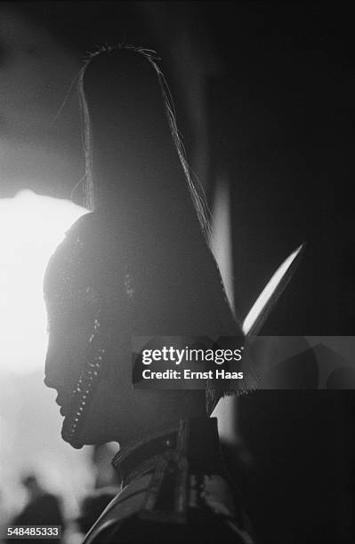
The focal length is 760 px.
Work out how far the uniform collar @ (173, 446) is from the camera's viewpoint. 31.2 inches
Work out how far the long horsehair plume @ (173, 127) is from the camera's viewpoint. 39.5 inches
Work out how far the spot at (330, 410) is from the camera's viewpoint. 40.3 inches
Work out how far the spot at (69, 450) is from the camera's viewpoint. 40.3 inches
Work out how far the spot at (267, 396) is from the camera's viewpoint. 40.1 inches
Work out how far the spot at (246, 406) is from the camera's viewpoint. 40.1 inches
